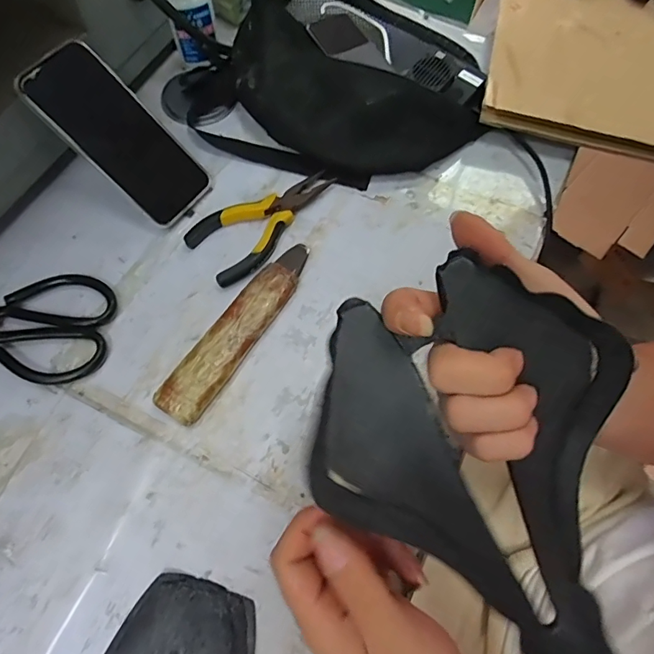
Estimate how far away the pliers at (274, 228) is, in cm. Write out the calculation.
Edge pixels: (185, 243), (336, 179)
Actual span across the line of sight ≈ 15.7 cm
Apparent span = sqrt((336 - 185)^2 + (243 - 179)^2) = 164 px
Focal length ≈ 460 px
Depth = focal length * actual span / apparent span = 460 * 15.7 / 164 = 44.0 cm
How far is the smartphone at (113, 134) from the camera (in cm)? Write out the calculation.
Edge pixels: (42, 59), (189, 208)
Actual span across the line of sight ≈ 19.0 cm
Apparent span = sqrt((189 - 42)^2 + (208 - 59)^2) = 209 px
Depth = focal length * actual span / apparent span = 460 * 19.0 / 209 = 41.8 cm
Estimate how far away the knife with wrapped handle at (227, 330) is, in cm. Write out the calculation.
Edge pixels: (304, 245), (169, 416)
Actual span across the line of sight ≈ 18.9 cm
Apparent span = sqrt((304 - 169)^2 + (416 - 245)^2) = 218 px
Depth = focal length * actual span / apparent span = 460 * 18.9 / 218 = 39.9 cm
